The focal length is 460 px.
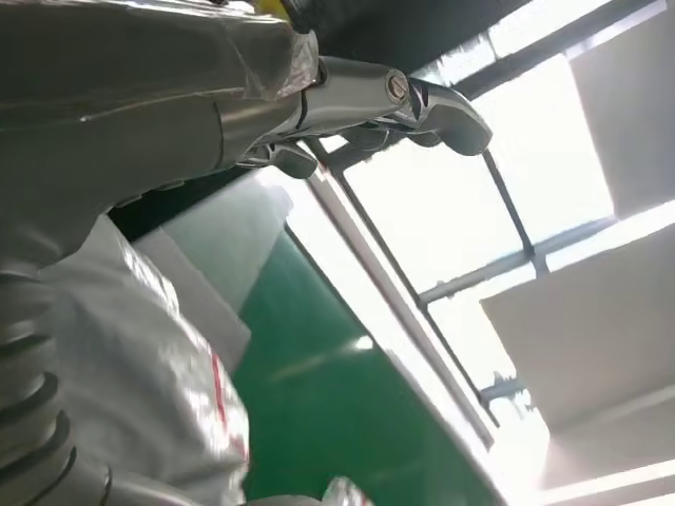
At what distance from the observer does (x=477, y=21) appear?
27.0 centimetres

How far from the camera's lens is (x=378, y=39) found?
0.28 meters

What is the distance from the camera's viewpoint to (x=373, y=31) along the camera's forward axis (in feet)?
0.93

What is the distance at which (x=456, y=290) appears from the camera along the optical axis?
313.4 cm

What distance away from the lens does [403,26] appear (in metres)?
0.28

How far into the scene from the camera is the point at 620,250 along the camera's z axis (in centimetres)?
249.9

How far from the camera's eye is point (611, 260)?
254.2 cm

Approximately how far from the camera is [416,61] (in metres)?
0.29
